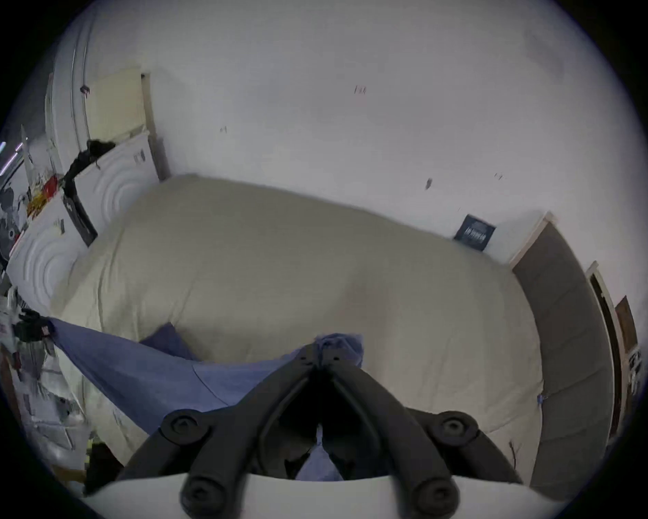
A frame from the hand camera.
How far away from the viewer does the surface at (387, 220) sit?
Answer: 77.1 cm
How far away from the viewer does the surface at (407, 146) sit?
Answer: 60.8 cm
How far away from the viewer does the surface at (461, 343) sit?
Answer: 40.8 cm
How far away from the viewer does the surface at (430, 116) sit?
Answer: 49.7 cm
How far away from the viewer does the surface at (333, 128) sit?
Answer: 64.4 cm
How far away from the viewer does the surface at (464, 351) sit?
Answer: 39.1 cm
